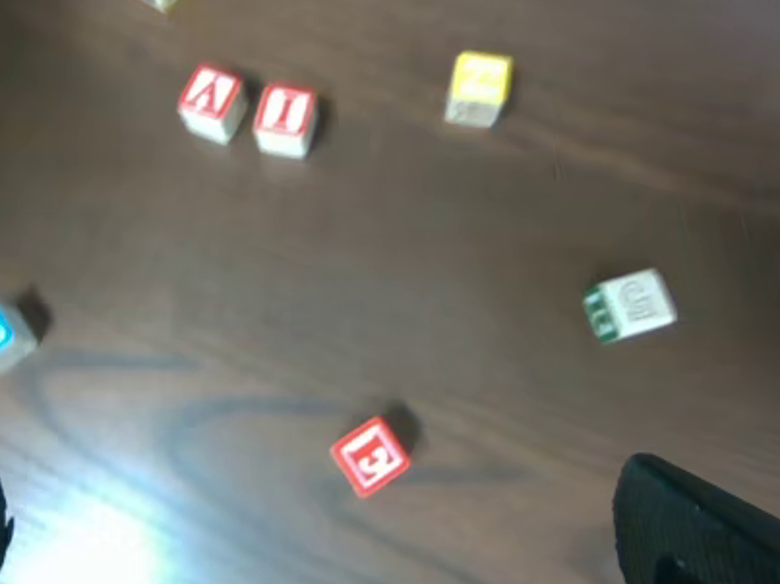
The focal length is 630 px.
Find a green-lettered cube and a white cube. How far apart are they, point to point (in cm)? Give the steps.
Green-lettered cube: pixel (630, 308), depth ≈ 32.9 cm
White cube: pixel (287, 118), depth ≈ 36.9 cm
Gap in the image plane ≈ 21.2 cm
Depth gap = 36.9 − 32.9 = 4.0 cm
Distance = √(gap in the image plane² + depth gap²) = √(21.2² + 4.0²) = 21.6 cm
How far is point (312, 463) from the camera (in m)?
0.351
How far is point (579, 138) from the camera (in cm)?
38.6
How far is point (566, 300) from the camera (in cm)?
36.2
